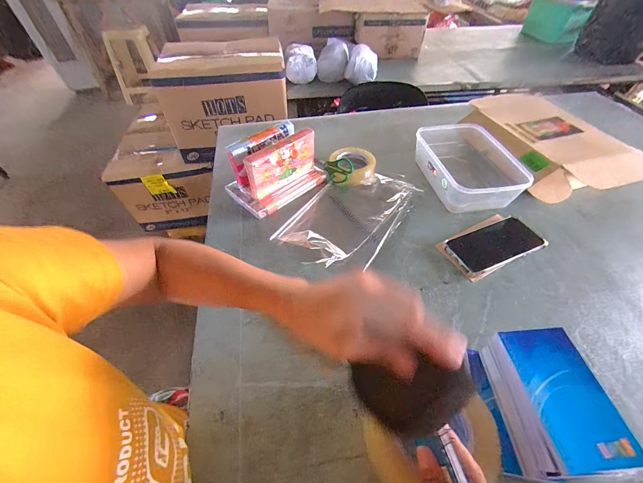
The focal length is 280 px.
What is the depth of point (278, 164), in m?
0.548
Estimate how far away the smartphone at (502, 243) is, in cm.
50.2
